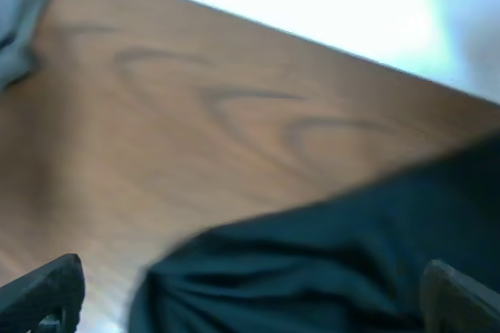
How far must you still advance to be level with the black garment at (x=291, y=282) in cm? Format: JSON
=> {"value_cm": 17.7}
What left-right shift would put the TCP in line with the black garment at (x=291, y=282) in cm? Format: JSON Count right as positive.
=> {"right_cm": 3.4}
